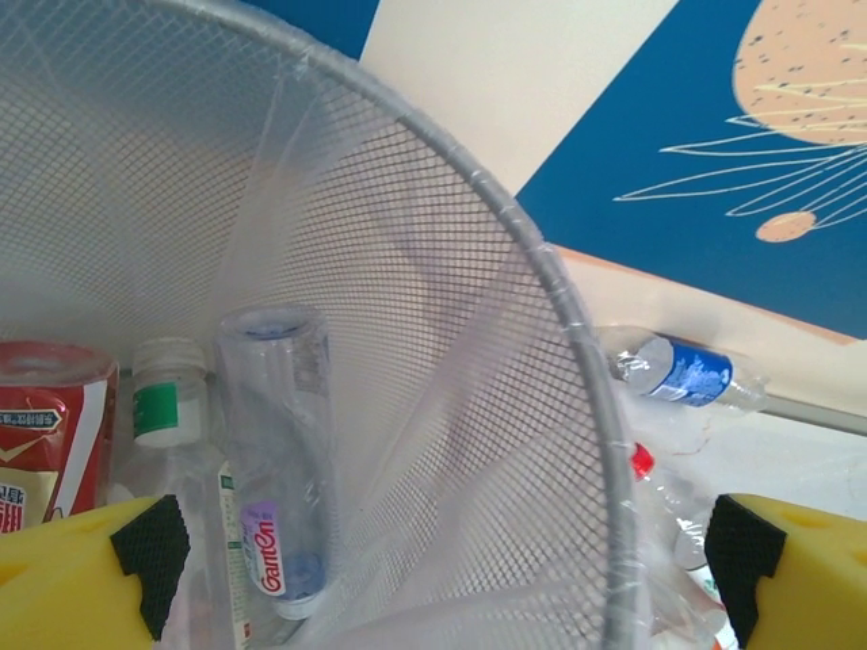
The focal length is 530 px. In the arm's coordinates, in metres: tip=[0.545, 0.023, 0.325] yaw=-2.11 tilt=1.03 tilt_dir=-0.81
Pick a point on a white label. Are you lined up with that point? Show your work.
White label: pixel (236, 562)
Spot straight below the gripper: (265, 591)
Offset right in the image ≈ -0.017 m
Offset up in the image ≈ 0.013 m
Image right, in the arm's axes = (cos(yaw), sin(yaw)) = (cos(-2.11), sin(-2.11)) = (-0.513, -0.858)
Image up, in the arm's axes = (-sin(yaw), cos(yaw)) = (0.858, -0.513)
Move = offset right × image right + offset up × image up = -0.017 × (-0.513, -0.858) + 0.013 × (0.858, -0.513) = (0.020, 0.008) m
Target = tip + move = (0.545, 0.023) + (0.020, 0.008) = (0.565, 0.031) m
Length of the move = √(0.020² + 0.008²) = 0.022 m
Lined up (within 0.02 m)? 0.022 ≥ 0.02, so no
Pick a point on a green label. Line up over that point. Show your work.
Green label: pixel (155, 412)
Spot straight below the gripper: (265, 591)
Offset right in the image ≈ -0.073 m
Offset up in the image ≈ 0.089 m
Image right, in the arm's axes = (cos(yaw), sin(yaw)) = (cos(-2.11), sin(-2.11)) = (-0.513, -0.858)
Image up, in the arm's axes = (-sin(yaw), cos(yaw)) = (0.858, -0.513)
Move = offset right × image right + offset up × image up = -0.073 × (-0.513, -0.858) + 0.089 × (0.858, -0.513) = (0.114, 0.017) m
Target = tip + move = (0.545, 0.023) + (0.114, 0.017) = (0.659, 0.040) m
Length of the move = √(0.114² + 0.017²) = 0.115 m
Lined up to begin with (within 0.02 m)? 0.115 ≥ 0.02, so no
